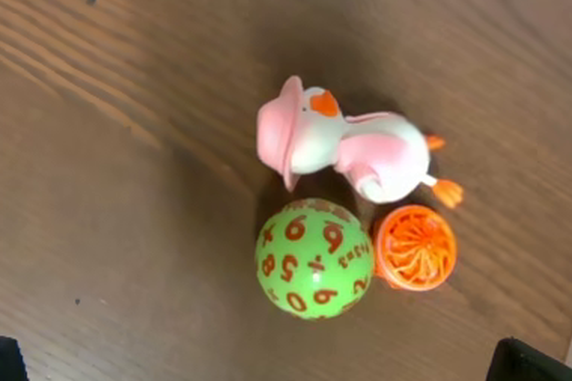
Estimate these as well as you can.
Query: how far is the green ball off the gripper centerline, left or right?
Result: 3.5 cm to the right
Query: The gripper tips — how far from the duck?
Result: 20.9 cm
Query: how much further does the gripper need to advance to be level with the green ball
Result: 13.4 cm
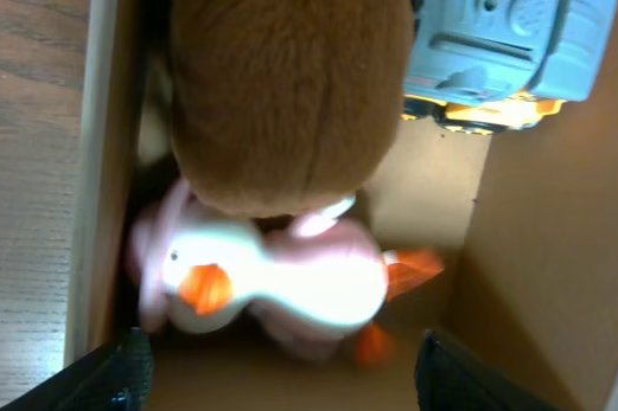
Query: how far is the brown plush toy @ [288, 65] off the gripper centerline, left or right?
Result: 0.4 cm to the right
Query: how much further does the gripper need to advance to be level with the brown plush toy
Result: 3.0 cm
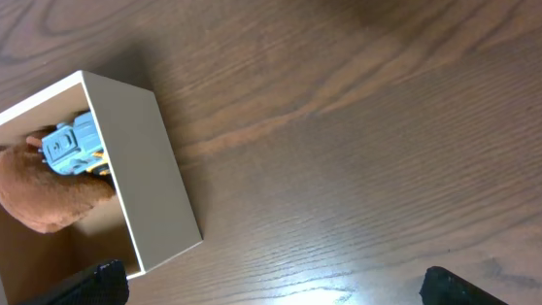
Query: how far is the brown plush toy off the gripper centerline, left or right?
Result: 23.5 cm to the left
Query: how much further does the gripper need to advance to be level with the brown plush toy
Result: 21.1 cm
